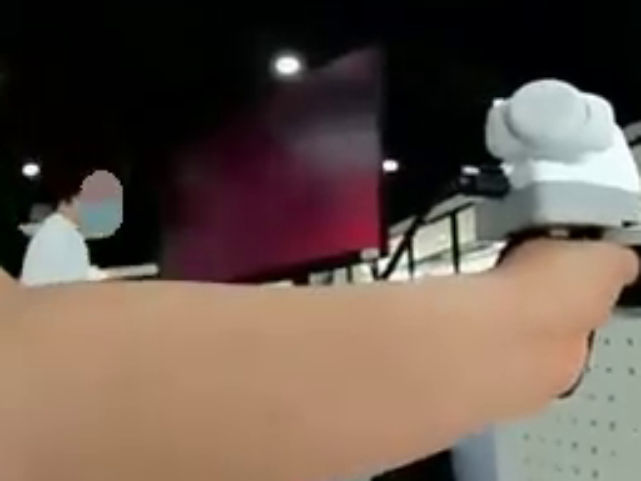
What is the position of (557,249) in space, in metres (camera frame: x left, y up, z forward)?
(-0.102, -0.002, 0.214)

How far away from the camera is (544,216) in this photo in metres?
0.22

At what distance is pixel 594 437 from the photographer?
412 millimetres

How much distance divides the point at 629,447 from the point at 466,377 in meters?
0.31

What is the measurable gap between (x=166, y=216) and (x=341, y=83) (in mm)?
502

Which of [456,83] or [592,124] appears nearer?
[592,124]

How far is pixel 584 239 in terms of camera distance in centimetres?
22.9

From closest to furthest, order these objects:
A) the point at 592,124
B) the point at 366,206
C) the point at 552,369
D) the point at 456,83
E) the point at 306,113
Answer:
the point at 552,369
the point at 592,124
the point at 366,206
the point at 306,113
the point at 456,83

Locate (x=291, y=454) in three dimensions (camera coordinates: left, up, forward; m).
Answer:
(0.012, -0.068, 0.164)

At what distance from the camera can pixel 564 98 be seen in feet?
0.73

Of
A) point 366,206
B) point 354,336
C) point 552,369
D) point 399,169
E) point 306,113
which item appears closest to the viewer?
point 354,336

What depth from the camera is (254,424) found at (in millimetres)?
160

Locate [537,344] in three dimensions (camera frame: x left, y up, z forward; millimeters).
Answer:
(-85, -40, 192)

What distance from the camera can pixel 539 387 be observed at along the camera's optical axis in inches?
7.67

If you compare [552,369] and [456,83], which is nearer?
[552,369]

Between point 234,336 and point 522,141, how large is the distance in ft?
0.50

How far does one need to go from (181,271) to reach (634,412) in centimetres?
90.6

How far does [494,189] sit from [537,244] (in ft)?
0.12

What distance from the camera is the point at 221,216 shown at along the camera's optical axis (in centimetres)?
101.0

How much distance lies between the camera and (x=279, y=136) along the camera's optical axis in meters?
0.93

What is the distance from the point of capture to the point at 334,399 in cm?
16.7

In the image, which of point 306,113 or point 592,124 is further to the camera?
point 306,113

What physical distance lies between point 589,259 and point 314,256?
64.3 centimetres
